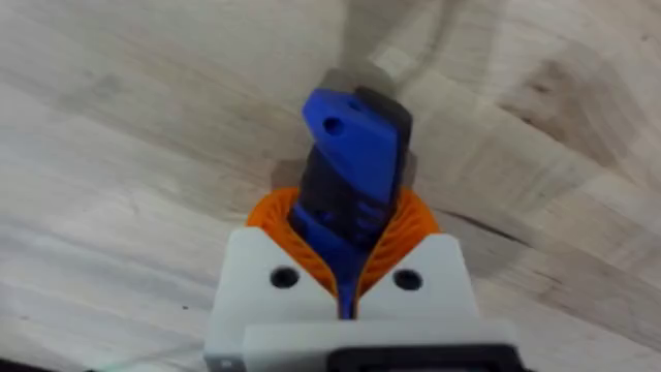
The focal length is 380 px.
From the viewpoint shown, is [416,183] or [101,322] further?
[101,322]

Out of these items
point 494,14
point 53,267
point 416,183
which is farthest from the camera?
point 53,267

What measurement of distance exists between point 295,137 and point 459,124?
0.251 feet

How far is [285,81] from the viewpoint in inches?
6.40

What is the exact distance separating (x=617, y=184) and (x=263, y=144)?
183mm

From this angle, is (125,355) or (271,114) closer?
(271,114)

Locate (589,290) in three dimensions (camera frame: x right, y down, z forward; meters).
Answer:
(0.166, 0.072, 0.246)

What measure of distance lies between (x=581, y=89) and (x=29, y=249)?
0.302 meters

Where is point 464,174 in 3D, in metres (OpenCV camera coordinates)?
(0.066, -0.003, 0.192)

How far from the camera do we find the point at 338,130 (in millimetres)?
161

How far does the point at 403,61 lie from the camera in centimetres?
15.9

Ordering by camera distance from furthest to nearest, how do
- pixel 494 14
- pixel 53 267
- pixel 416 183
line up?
pixel 53 267 → pixel 416 183 → pixel 494 14

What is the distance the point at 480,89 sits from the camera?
0.166m

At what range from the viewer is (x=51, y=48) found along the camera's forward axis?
153 millimetres

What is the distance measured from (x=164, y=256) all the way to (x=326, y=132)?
0.133 meters

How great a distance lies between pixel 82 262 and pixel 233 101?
5.82 inches

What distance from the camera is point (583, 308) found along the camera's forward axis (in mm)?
257

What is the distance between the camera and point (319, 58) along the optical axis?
0.157 m

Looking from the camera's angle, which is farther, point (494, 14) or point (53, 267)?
point (53, 267)

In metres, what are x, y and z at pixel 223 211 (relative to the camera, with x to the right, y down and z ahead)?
(-0.060, 0.017, 0.204)

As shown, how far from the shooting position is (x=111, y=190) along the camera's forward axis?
19.5 cm

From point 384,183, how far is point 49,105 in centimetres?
15.2

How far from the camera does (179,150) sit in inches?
7.15
